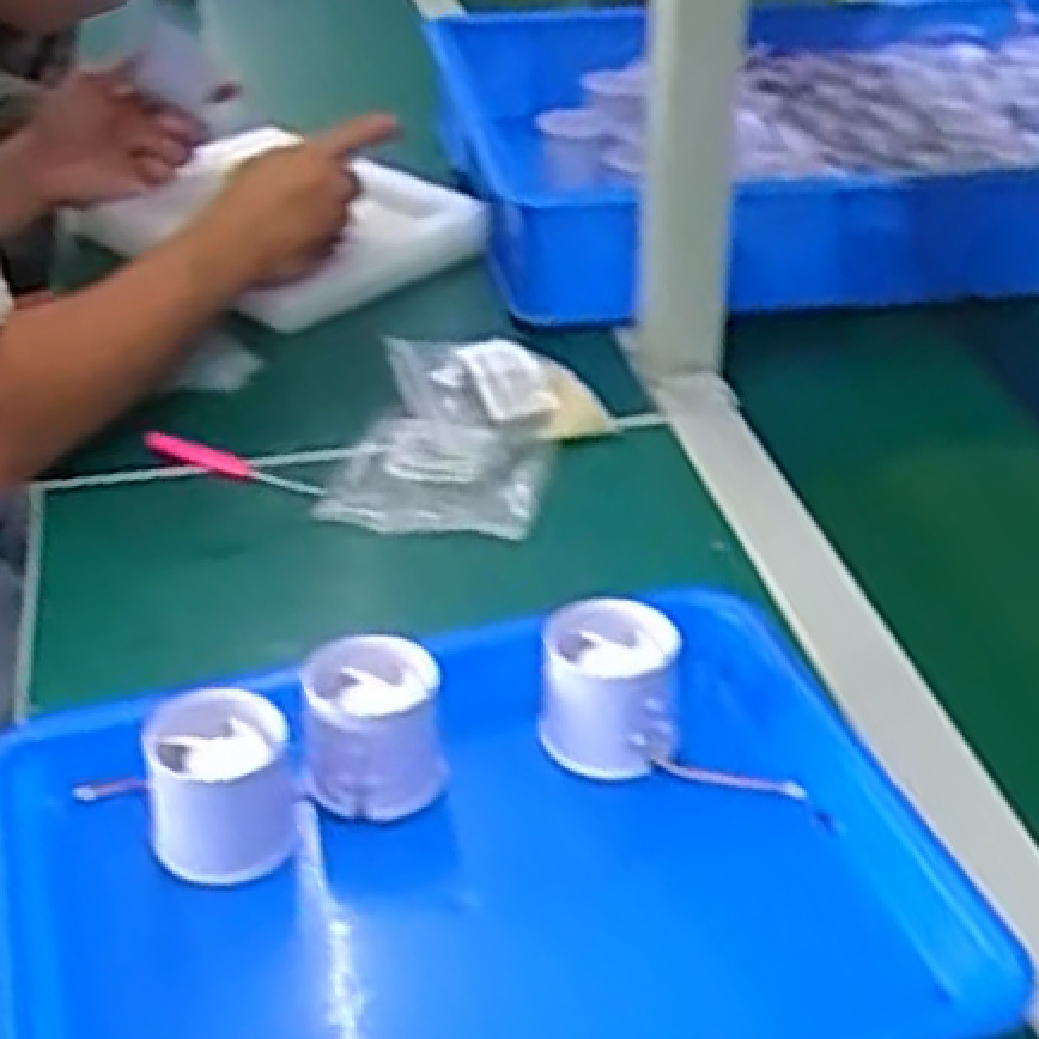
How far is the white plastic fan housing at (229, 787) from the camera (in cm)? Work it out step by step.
Edge pixels: (219, 687), (219, 887)
Real size ≈ 7.7 cm
Size in the image = 887 − 687 = 200 px
Focal length ≈ 1560 px
Depth = focal length × real size / size in the image = 1560 × 7.7 / 200 = 60.1 cm
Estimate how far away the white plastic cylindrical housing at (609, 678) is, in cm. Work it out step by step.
Edge pixels: (609, 597), (609, 782)
Real size ≈ 7.6 cm
Size in the image = 782 − 597 = 185 px
Depth = focal length × real size / size in the image = 1560 × 7.6 / 185 = 64.1 cm
